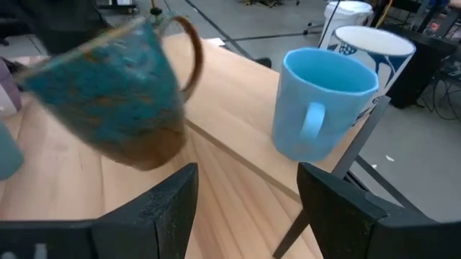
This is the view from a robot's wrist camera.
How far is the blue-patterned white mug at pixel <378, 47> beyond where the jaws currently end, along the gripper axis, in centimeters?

15.7 centimeters ahead.

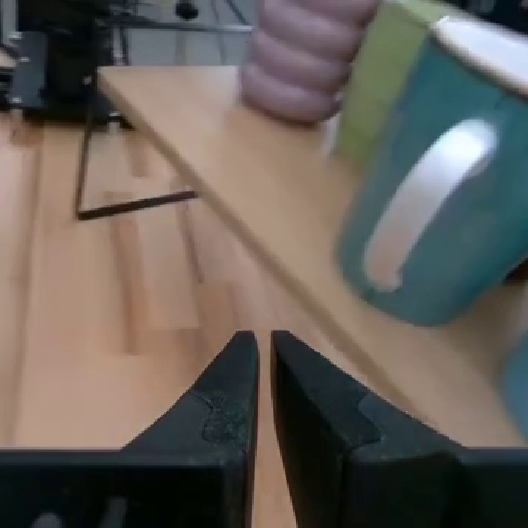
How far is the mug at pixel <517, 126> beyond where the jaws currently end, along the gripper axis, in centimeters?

7.6 centimeters ahead.

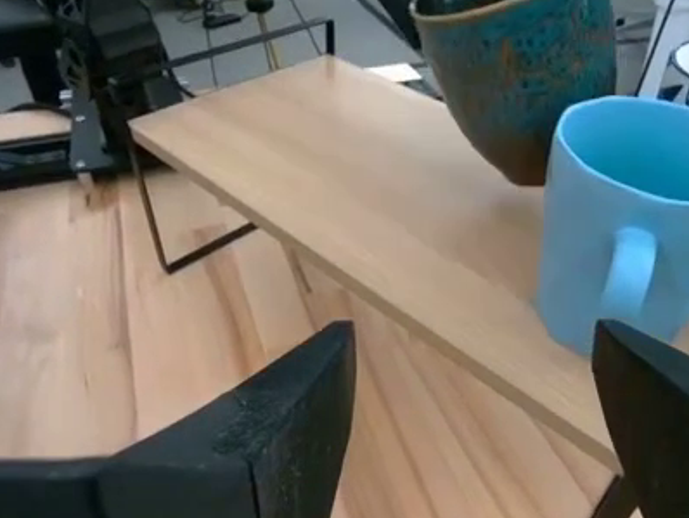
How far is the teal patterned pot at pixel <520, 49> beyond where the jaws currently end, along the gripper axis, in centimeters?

17.9 centimeters ahead.

